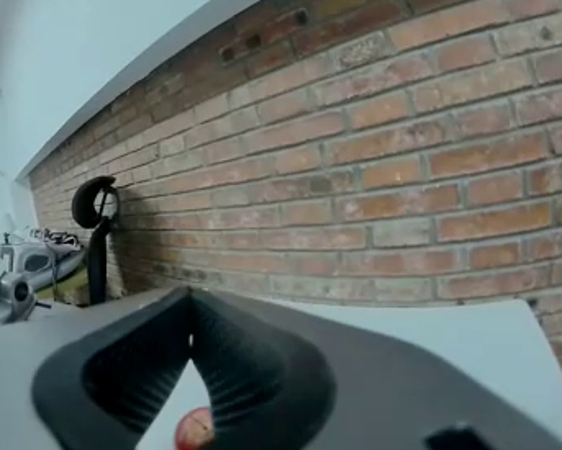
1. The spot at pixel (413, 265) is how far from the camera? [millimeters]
Roughly 478mm from the viewpoint.
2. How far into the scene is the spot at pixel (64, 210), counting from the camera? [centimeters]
I'd say 109.3cm.
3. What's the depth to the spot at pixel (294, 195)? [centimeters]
That's 53.1cm.
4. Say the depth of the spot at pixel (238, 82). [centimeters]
I'd say 49.3cm.
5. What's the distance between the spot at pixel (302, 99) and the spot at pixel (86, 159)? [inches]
That's roughly 38.8in.
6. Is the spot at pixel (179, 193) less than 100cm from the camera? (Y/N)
Y
